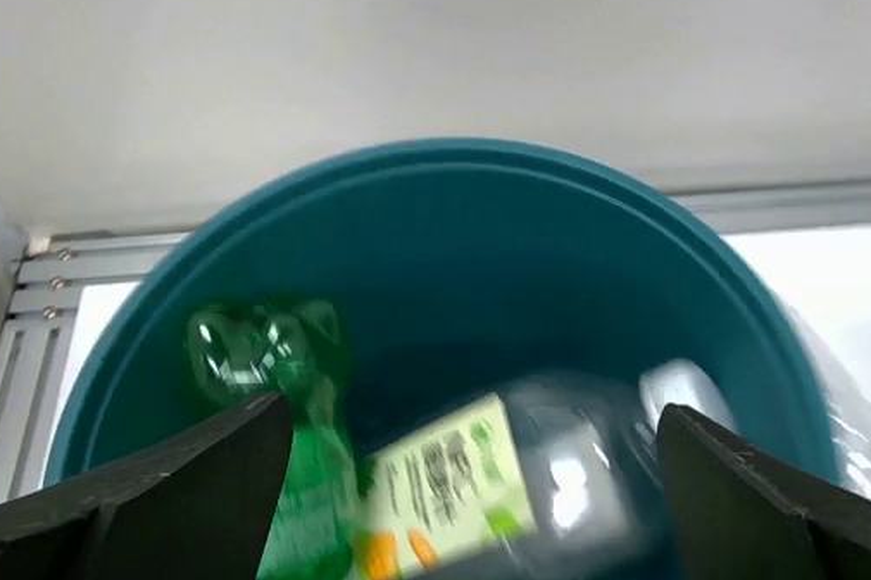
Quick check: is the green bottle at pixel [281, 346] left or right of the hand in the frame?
left

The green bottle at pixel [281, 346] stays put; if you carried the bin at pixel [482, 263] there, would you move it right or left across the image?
left

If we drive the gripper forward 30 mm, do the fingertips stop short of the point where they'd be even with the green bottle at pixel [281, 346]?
yes

